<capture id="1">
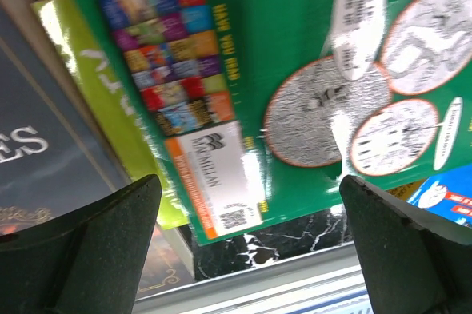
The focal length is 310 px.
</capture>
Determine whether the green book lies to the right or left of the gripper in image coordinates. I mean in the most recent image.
left
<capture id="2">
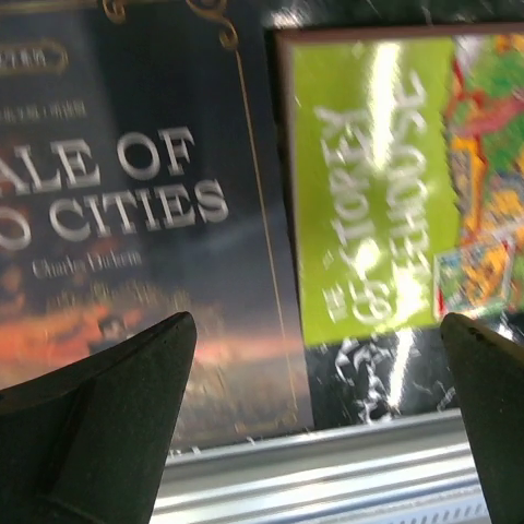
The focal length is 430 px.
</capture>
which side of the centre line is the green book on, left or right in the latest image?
right
